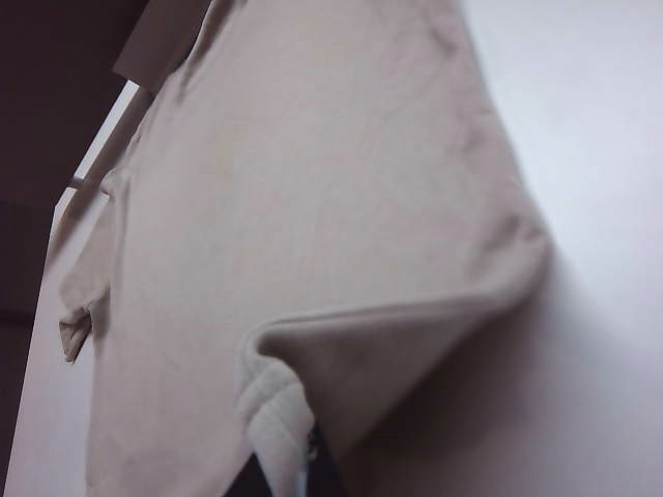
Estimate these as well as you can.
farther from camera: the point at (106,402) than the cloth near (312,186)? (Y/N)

Y.

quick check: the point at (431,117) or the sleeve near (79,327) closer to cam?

The point at (431,117).

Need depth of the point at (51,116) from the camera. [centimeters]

72.5cm.

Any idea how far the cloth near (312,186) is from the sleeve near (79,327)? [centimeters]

47.6cm.

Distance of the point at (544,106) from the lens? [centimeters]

19.6cm.

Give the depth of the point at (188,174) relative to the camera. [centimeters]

48.3cm.

